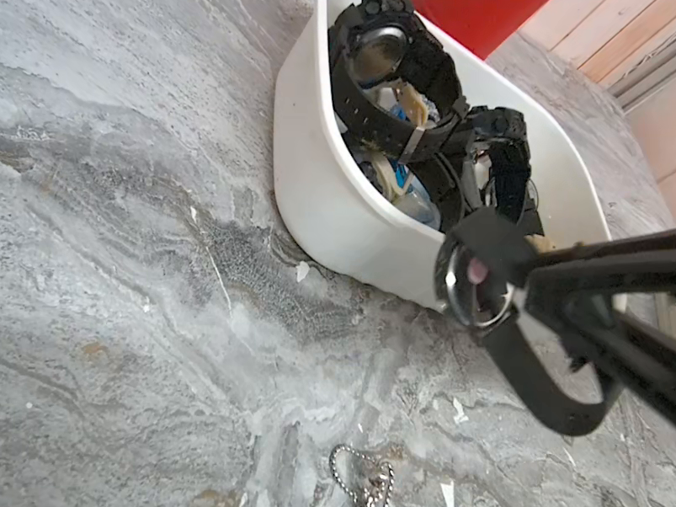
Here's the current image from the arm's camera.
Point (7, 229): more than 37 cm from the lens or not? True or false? false
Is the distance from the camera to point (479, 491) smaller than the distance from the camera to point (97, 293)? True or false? false
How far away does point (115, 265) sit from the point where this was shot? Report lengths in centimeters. Point (115, 265) lies at roughly 22.6 cm from the camera.
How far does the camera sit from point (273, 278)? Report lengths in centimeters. From the lens, point (273, 278) is about 27.4 cm away.
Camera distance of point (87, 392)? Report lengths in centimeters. The picture puts point (87, 392) at a depth of 19.8 cm.
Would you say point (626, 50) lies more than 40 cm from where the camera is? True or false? true
